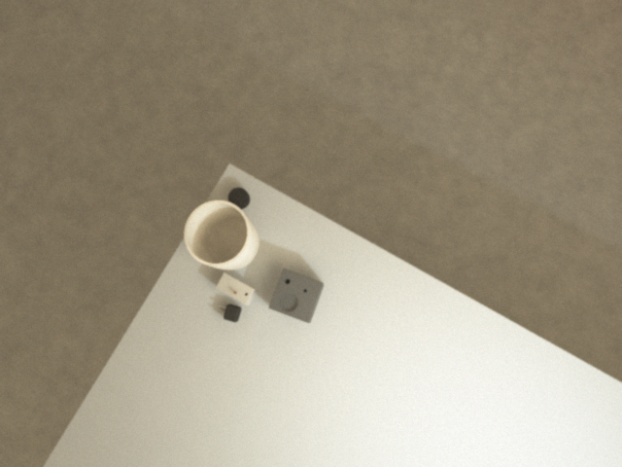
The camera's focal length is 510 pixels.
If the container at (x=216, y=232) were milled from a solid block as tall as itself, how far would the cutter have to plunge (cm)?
12

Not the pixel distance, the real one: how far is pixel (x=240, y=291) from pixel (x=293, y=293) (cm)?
11

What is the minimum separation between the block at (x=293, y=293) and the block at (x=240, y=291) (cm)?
4

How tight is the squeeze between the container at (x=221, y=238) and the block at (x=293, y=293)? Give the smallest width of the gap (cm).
7

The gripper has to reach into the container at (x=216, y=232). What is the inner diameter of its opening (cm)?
11

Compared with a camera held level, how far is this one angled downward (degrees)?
80

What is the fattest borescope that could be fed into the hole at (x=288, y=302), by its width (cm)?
3

